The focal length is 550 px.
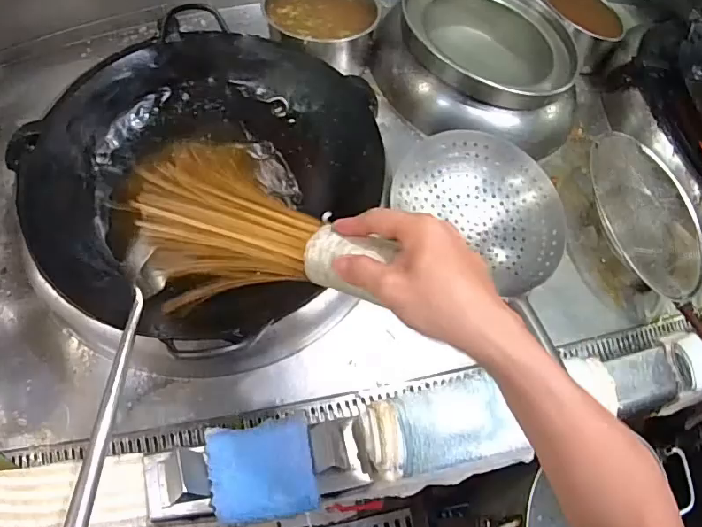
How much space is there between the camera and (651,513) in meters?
0.29

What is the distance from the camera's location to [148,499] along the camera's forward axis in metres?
0.53

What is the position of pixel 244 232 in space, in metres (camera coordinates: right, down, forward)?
(-0.090, -0.027, 0.455)

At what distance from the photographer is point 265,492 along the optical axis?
0.54 m

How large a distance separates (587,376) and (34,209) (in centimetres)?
73.6

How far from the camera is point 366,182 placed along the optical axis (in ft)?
2.11

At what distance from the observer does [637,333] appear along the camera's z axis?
803 mm

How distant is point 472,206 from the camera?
808 millimetres

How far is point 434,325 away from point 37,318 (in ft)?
2.01

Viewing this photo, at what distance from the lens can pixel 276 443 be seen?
1.876 feet

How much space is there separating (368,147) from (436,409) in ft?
1.03

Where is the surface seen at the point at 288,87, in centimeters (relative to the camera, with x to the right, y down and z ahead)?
(-7.7, -24.8, 73.8)

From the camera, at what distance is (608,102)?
985 millimetres

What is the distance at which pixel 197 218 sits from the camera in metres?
0.48

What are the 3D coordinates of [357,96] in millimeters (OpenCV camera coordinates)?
(17, -212, 674)
